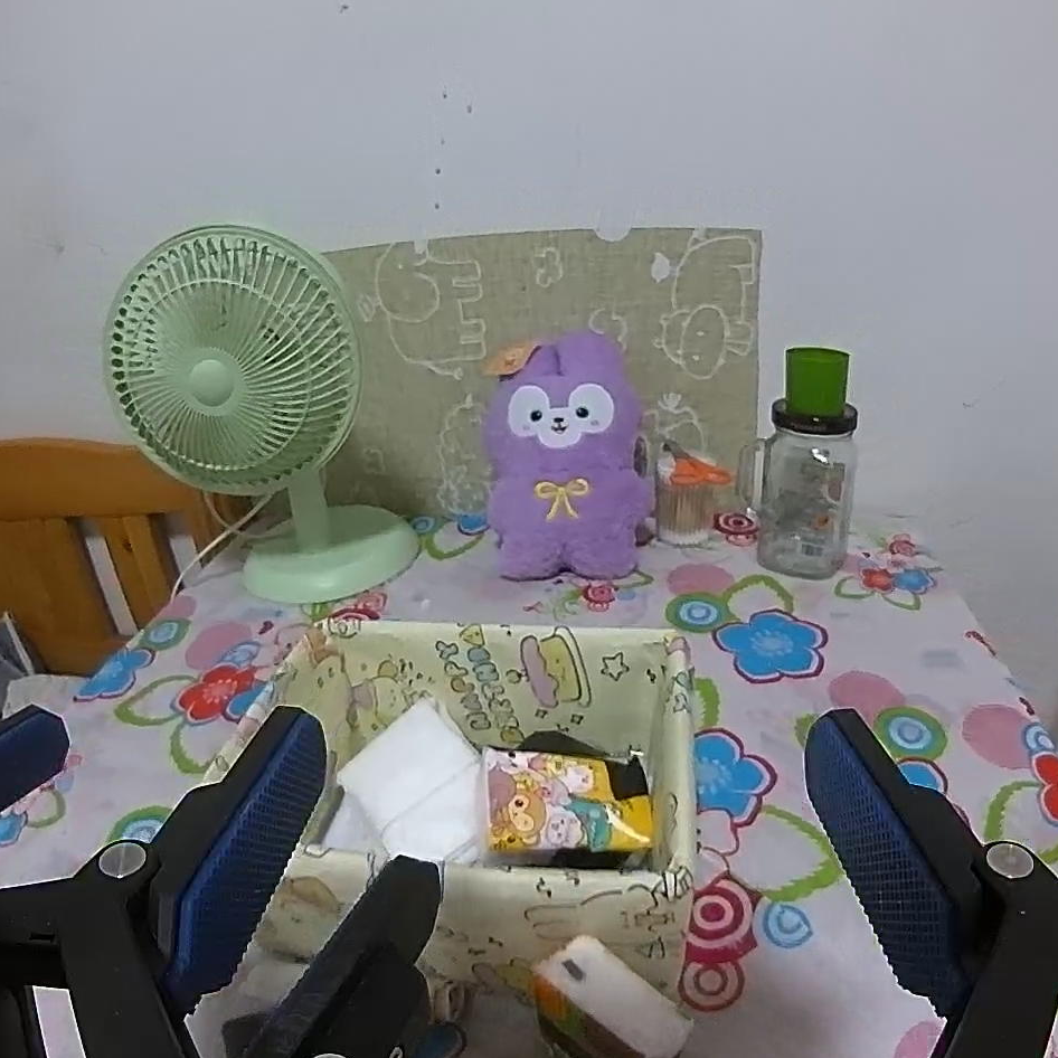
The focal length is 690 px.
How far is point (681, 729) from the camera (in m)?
0.270
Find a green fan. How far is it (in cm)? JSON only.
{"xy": [235, 393], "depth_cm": 45.2}
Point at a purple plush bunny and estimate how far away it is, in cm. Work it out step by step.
Pixel: (565, 460)
Endpoints: (491, 462), (635, 452)
Size in pixels = √((635 − 491)² + (462 − 452)²) = 144 px
Actual size ≈ 12.5 cm
Depth = focal length × actual size ÷ size in pixels = 690 × 12.5 ÷ 144 = 59.9 cm
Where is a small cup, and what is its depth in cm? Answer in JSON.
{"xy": [688, 504], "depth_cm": 61.4}
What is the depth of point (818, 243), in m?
0.581
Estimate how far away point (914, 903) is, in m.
0.071
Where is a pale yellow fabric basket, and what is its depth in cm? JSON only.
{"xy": [671, 762], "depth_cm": 26.2}
